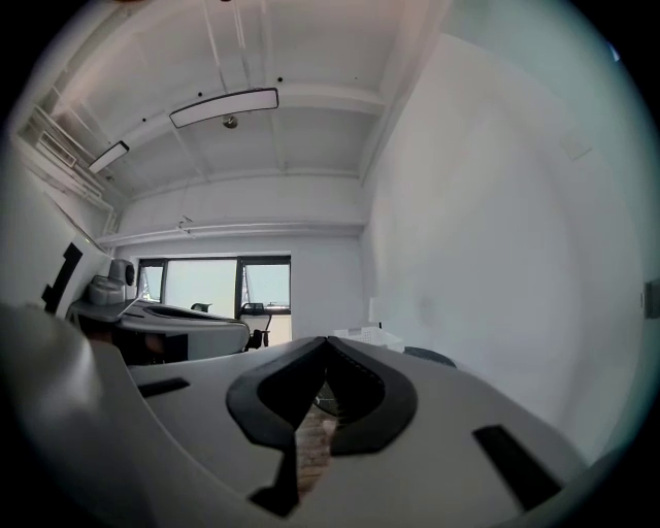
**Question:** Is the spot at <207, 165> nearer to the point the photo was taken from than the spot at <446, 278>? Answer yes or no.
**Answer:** No

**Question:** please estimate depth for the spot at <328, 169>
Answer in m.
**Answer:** 2.43 m

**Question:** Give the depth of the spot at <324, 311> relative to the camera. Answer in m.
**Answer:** 2.09 m

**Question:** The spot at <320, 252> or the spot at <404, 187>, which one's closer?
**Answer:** The spot at <404, 187>

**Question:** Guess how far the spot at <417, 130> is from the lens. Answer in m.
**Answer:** 0.82 m

